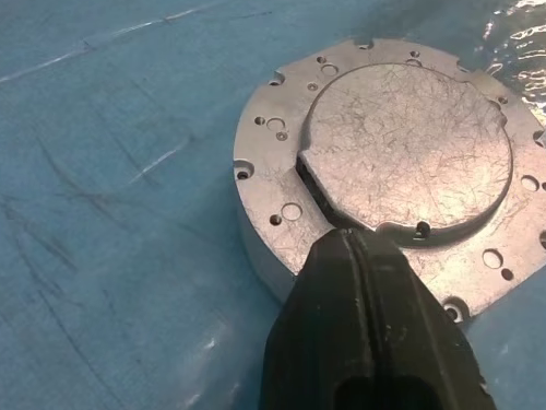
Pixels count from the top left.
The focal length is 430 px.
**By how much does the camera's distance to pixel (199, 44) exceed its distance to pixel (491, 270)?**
About 9.2 centimetres

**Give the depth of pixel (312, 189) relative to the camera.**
About 11.4 centimetres

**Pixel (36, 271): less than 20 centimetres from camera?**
Yep

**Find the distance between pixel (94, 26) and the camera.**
About 20.1 centimetres

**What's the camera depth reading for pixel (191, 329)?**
About 13.0 centimetres

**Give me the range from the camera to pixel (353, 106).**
About 12.4 centimetres

